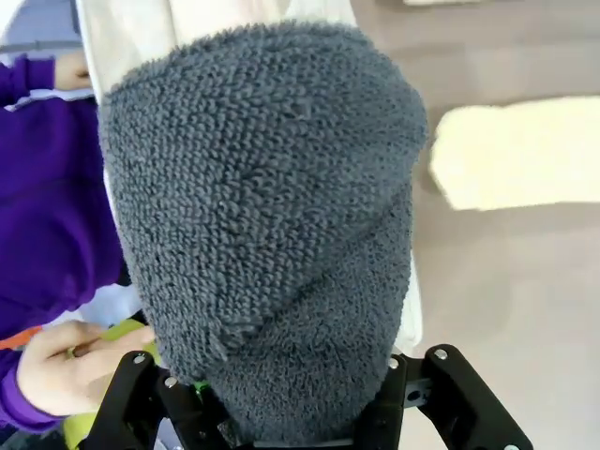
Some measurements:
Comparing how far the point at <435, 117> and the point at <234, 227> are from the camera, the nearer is the point at <234, 227>.
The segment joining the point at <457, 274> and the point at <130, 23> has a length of 0.426 m.
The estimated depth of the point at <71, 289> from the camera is 0.424 m.
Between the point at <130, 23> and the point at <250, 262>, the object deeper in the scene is the point at <130, 23>.
